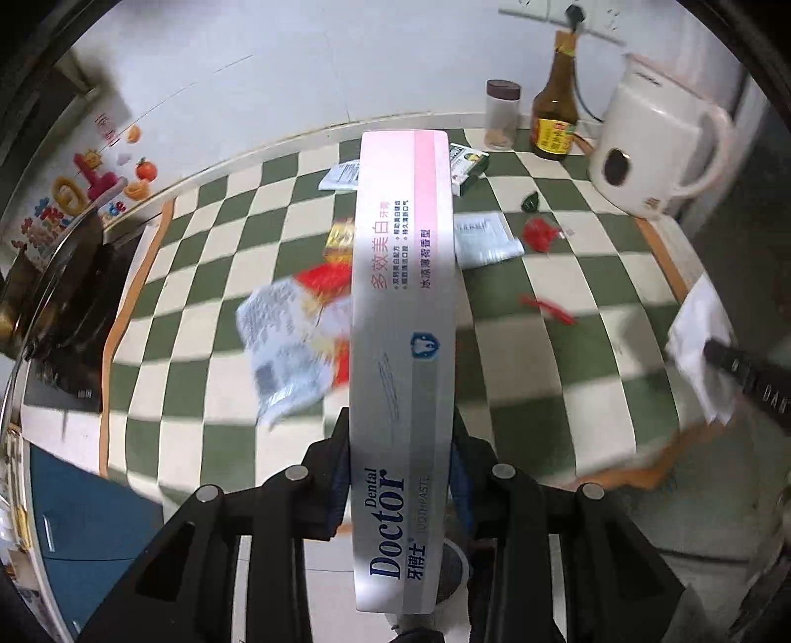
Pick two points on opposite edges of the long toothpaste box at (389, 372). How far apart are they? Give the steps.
Actual span ~ 3.5 cm
Edge pixels: (350, 370), (455, 376)
Span in the image = sqrt((455 - 350)**2 + (376 - 370)**2) = 105 px
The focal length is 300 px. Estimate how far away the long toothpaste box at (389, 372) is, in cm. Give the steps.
Distance = focal length * actual span / span in the image = 300 * 3.5 / 105 = 10.0 cm
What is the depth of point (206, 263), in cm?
37.9
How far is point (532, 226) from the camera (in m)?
0.331
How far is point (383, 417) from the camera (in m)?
0.096
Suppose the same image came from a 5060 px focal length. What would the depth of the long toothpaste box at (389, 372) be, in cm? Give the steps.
Distance = focal length * actual span / span in the image = 5060 * 3.5 / 105 = 168.7 cm
